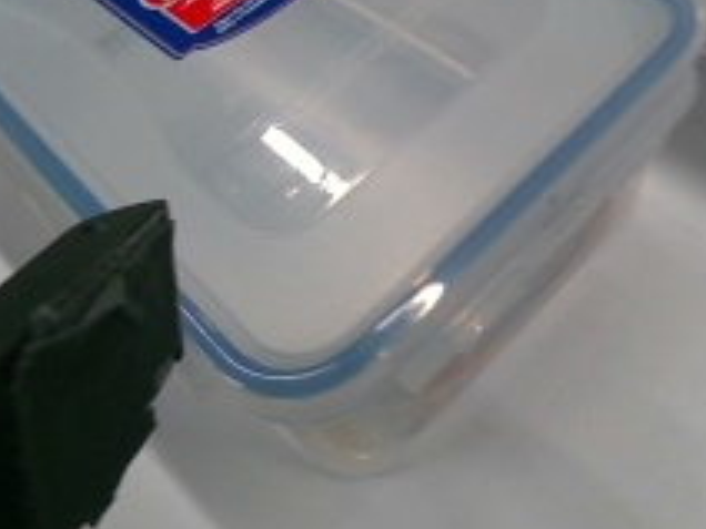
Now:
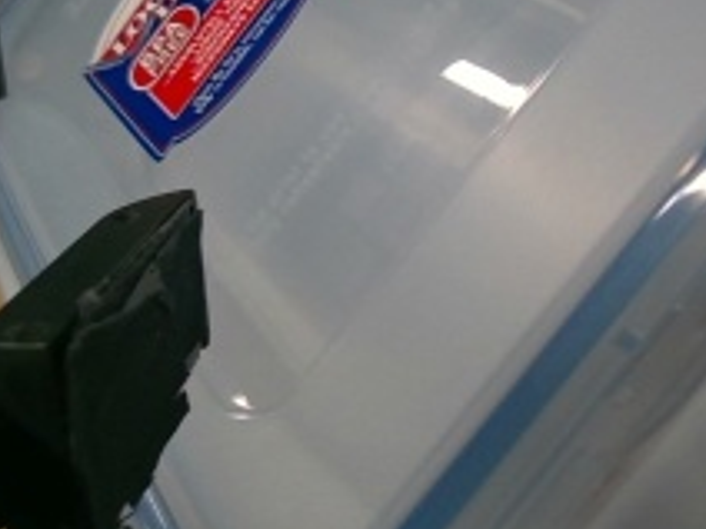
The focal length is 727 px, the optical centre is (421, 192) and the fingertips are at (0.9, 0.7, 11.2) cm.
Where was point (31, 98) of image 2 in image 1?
out of view
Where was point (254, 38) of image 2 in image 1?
out of view
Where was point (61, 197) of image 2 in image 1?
[40, 78]
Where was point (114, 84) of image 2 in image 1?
[121, 0]
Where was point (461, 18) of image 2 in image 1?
[437, 18]
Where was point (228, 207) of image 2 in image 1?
[256, 99]
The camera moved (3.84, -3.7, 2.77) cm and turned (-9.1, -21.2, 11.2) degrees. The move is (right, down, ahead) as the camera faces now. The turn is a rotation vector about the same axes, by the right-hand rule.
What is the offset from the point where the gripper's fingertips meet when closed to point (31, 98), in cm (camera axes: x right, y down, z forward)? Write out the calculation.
Same point in image 1: out of view, so can't triangulate
Depth ≈ 16.1 cm
Right of the camera = (x - centre x) · depth / focal length = (31 - 421) · 16.1 / 727 = -8.6 cm
Down from the camera = (y - centre y) · depth / focal length = (98 - 192) · 16.1 / 727 = -2.1 cm
From the fingertips = (right, down, depth) - fingertips = (-8.6, -2.1, 16.1) - (0.9, 0.7, 11.2) = (-9.5, -2.8, 4.9) cm
Between the fingers? no
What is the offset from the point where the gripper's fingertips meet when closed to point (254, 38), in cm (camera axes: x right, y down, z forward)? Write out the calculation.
Same point in image 1: out of view, so can't triangulate
Depth ≈ 10.9 cm
Right of the camera = (x - centre x) · depth / focal length = (254 - 421) · 10.9 / 727 = -2.5 cm
Down from the camera = (y - centre y) · depth / focal length = (38 - 192) · 10.9 / 727 = -2.3 cm
From the fingertips = (right, down, depth) - fingertips = (-2.5, -2.3, 10.9) - (0.9, 0.7, 11.2) = (-3.4, -3.0, -0.3) cm
Between the fingers? no
